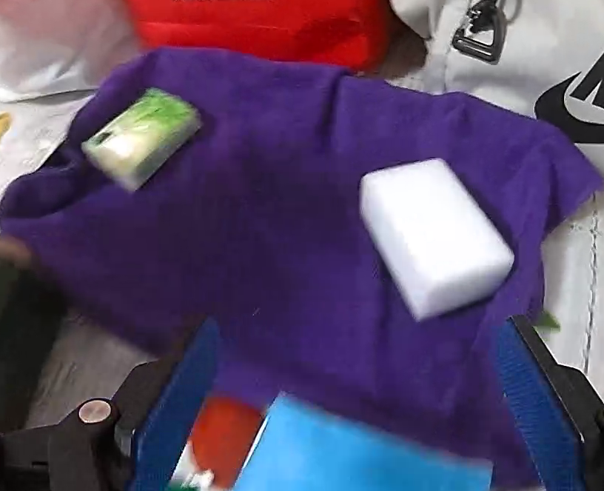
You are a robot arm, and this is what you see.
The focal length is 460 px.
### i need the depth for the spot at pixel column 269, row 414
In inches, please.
It's roughly 6.6 inches from the lens.

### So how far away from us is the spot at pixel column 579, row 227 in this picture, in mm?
246 millimeters from the camera.

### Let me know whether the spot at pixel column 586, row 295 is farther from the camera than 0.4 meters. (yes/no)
No.

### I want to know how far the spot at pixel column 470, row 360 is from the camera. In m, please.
The depth is 0.206 meters.

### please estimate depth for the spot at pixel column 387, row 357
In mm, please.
I'd estimate 221 millimeters.

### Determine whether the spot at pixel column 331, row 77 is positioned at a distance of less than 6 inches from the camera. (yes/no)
No.

